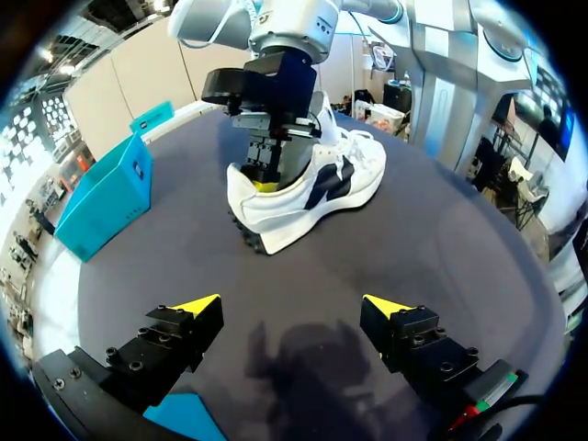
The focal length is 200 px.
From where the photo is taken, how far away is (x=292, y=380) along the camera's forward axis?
16.3 cm

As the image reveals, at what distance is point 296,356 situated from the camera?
0.598 ft

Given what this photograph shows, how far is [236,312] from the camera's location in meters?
0.22

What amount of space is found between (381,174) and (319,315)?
241mm

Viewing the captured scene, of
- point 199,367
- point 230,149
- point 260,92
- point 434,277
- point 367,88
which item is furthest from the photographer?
point 367,88

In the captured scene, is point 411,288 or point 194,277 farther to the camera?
point 194,277

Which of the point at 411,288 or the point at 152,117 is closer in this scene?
the point at 411,288

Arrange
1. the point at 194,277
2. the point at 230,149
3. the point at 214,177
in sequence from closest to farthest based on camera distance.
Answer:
the point at 194,277, the point at 214,177, the point at 230,149

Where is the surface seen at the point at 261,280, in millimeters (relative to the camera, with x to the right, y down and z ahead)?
(-41, 73, 247)

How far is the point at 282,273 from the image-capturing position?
25.0 centimetres

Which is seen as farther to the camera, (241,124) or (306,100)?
(241,124)

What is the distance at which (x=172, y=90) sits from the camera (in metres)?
1.38

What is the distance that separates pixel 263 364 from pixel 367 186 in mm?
284

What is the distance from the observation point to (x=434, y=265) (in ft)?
0.73

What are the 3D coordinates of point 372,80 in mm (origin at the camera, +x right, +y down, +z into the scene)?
(1203, -2172, 2132)

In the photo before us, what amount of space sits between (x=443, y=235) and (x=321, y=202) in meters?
0.21

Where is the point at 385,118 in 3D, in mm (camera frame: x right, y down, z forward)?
(1096, -1251, 1853)

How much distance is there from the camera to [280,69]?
14.0 centimetres

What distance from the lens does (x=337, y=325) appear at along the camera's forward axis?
199 millimetres

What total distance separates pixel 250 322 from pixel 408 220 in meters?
0.28

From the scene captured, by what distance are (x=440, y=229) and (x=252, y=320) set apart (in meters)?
0.32

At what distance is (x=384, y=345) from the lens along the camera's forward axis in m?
0.07

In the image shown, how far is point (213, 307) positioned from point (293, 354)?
0.475 feet
